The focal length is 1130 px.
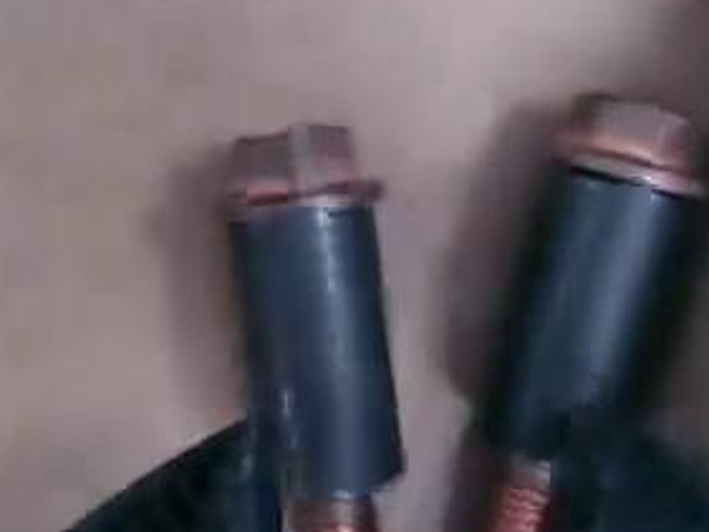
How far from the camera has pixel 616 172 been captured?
13.3 cm

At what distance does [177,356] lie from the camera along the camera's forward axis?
5.83 inches

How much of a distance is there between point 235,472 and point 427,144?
0.05 meters

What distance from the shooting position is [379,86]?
0.14m

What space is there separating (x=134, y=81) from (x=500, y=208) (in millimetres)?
49

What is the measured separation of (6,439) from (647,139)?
0.293ft

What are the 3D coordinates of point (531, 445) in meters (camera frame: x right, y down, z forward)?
(0.021, 0.022, 0.138)

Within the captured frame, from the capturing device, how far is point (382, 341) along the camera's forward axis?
13.7cm

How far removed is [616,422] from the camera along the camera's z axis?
0.13 m

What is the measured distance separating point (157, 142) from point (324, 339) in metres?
0.04

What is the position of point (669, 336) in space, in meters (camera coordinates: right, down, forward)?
(0.040, 0.009, 0.145)

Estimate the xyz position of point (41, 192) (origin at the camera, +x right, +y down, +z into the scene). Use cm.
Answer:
(-4.0, -0.9, 14.5)

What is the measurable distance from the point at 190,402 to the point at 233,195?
30 mm

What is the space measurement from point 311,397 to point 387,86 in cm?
4.1

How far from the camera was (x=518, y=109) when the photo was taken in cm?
14.6

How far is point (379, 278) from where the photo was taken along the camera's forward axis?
138 millimetres

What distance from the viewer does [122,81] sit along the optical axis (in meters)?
0.14

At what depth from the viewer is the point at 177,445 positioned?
0.15 m
